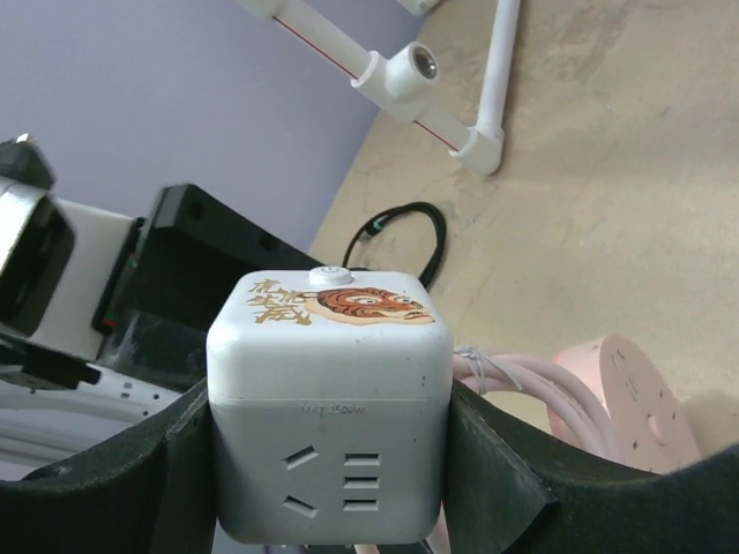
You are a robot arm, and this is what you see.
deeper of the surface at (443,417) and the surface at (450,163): surface at (450,163)
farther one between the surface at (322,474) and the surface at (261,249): surface at (261,249)
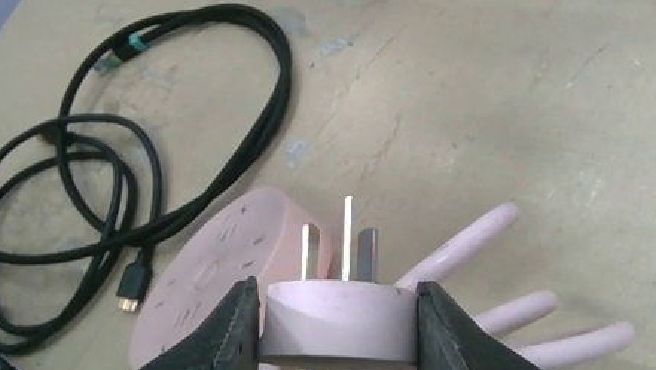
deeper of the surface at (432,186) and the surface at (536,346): surface at (432,186)
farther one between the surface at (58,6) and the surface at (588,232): surface at (58,6)
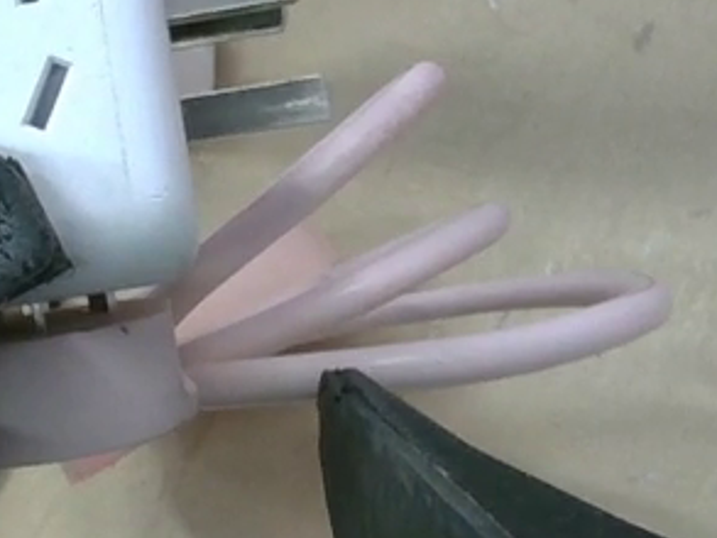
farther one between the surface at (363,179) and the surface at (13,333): surface at (363,179)
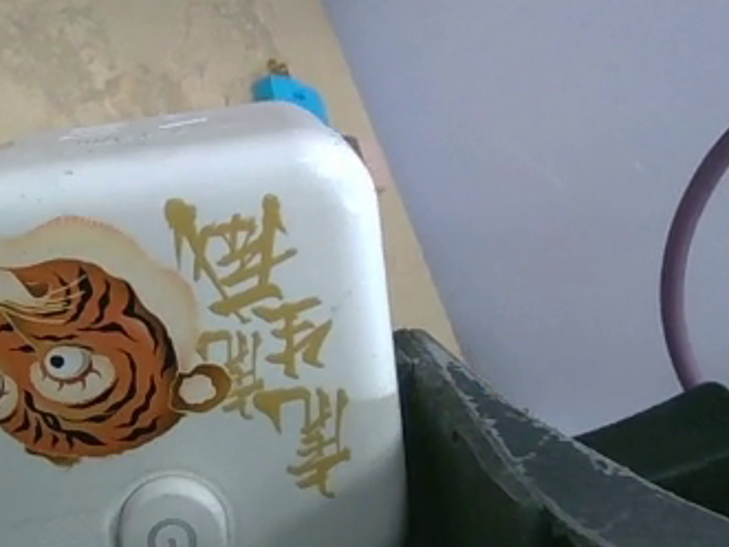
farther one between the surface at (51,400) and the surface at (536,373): surface at (536,373)
